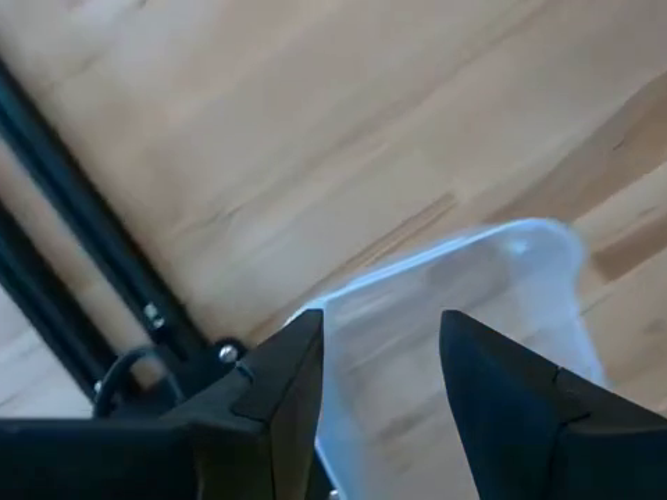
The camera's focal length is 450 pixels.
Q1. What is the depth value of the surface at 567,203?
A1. In this image, the depth of the surface at 567,203 is roughly 26.5 centimetres.

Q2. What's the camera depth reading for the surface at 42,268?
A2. The estimated depth of the surface at 42,268 from the camera is 28.6 centimetres.

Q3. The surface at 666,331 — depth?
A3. Looking through the camera, the surface at 666,331 is about 27.0 centimetres away.

